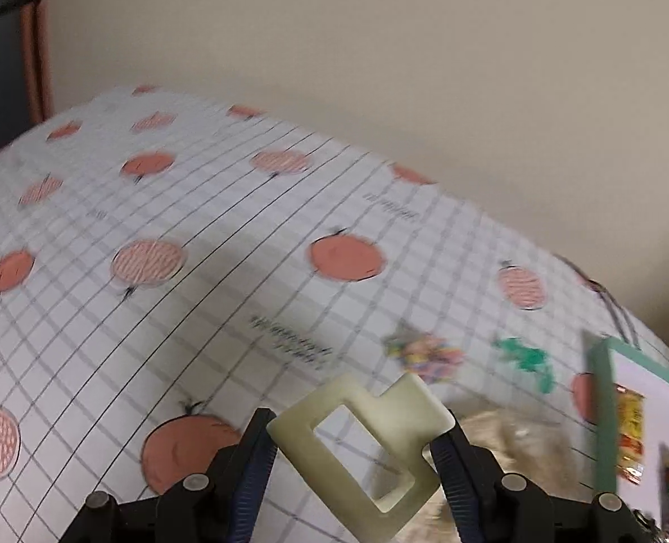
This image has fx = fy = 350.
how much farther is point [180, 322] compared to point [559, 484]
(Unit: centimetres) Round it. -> Roughly 8cm.
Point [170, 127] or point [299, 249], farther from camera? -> Point [170, 127].
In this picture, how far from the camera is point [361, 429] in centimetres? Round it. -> Roughly 21cm.
